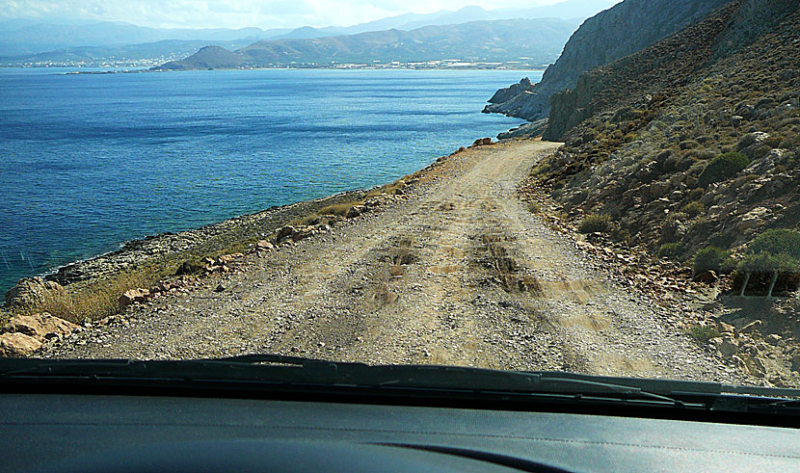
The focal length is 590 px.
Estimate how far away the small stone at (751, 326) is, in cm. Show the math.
Opposite edges: (738, 333), (762, 321)
True span ≈ 32.7 cm
Span in the image = √((762 - 738)² + (333 - 321)²) = 27 px
Distance = focal length · true span / span in the image = 590 · 32.7 / 27 = 714.6 cm
